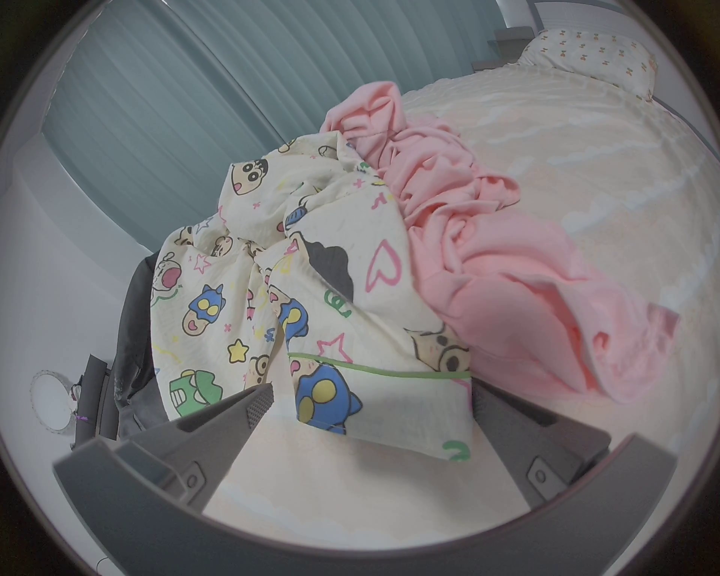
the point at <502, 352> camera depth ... 0.064 metres
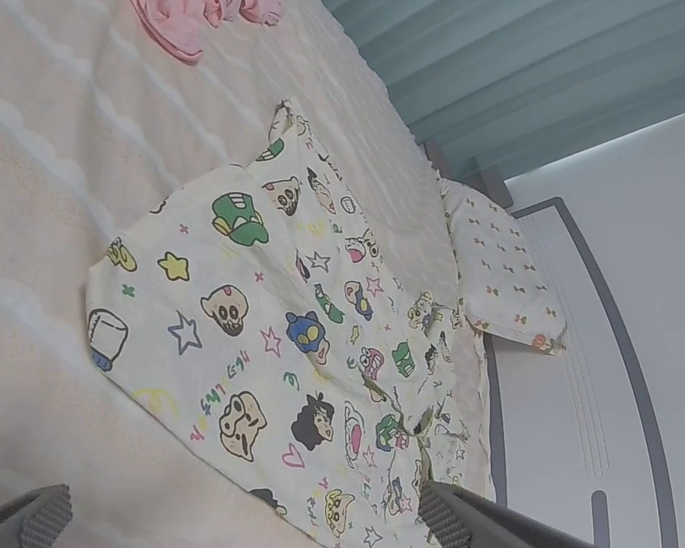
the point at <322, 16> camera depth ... 0.997 metres
